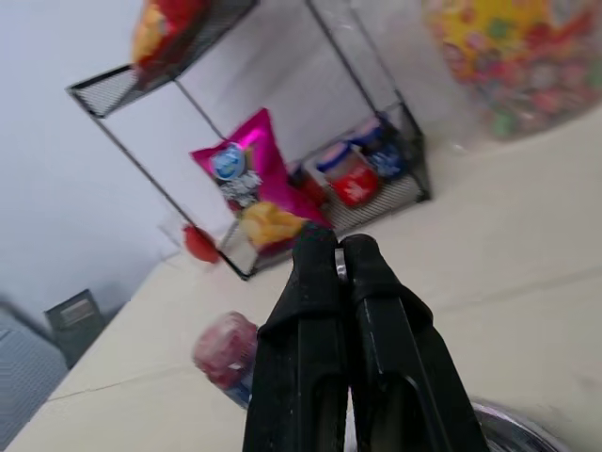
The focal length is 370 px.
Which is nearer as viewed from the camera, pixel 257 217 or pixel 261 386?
pixel 261 386

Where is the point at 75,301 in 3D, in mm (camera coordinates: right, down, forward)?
(-707, 237, 1164)

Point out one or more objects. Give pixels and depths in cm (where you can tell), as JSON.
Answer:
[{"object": "chip bag", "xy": [249, 194], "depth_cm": 50.5}, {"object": "wire rack", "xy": [198, 105]}]

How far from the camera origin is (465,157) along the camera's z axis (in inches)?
17.65

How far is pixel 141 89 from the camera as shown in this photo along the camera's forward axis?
1.601 feet

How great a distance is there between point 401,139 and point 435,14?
0.159 m

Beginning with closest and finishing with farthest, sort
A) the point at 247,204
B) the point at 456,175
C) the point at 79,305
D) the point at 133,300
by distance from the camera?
the point at 456,175 < the point at 247,204 < the point at 133,300 < the point at 79,305

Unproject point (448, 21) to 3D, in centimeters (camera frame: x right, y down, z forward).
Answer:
(14.9, -20.4, 36.1)

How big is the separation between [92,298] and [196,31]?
96.4cm

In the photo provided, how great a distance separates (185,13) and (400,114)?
29.8 cm

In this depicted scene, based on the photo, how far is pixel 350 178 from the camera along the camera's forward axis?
0.496 metres

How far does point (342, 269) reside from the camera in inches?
3.31

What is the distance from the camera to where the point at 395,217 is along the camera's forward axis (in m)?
0.444

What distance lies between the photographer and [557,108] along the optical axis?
37.0 centimetres

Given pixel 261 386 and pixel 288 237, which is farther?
pixel 288 237

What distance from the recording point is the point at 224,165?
0.507 meters

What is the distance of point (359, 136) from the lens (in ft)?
1.615

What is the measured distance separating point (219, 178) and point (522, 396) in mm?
421
